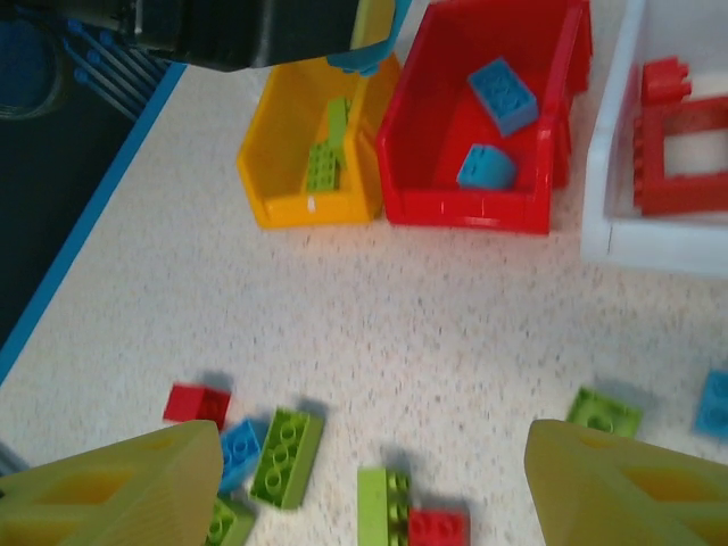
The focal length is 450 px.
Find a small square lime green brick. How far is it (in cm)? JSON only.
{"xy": [595, 410], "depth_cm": 23.7}
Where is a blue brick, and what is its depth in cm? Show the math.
Pixel: (504, 96)
Edge pixels: (486, 108), (524, 84)
Span in pixels = √((524 - 486)² + (108 - 84)²) = 45 px
Physical span ≈ 3.6 cm
Distance = focal length × physical span / span in pixels = 450 × 3.6 / 45 = 36.0 cm
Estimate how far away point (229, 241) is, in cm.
47.2
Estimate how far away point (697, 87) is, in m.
0.31
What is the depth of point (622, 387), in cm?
25.3
